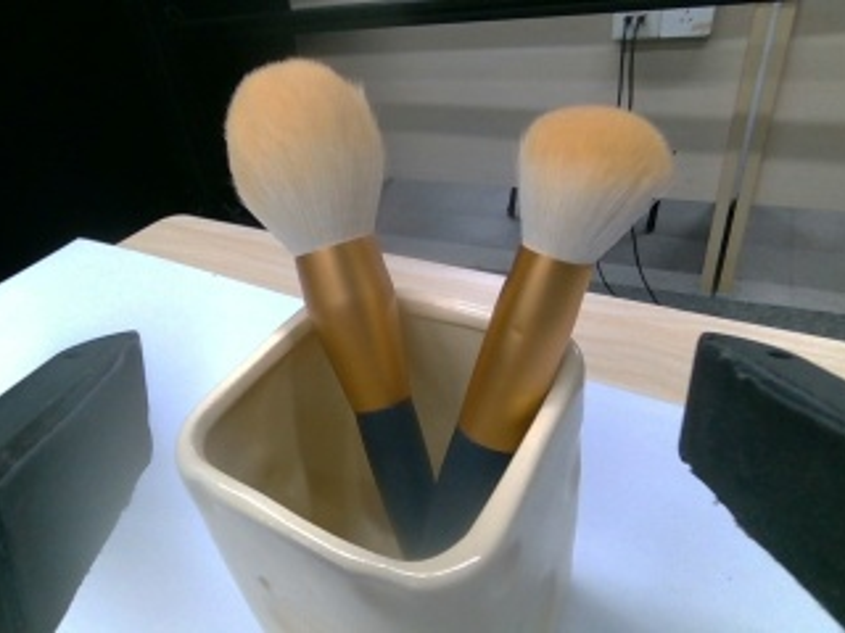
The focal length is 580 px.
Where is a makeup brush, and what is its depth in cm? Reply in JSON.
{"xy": [299, 125], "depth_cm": 13.8}
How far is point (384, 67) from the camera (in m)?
1.440
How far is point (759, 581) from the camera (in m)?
0.189
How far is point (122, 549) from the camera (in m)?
0.242
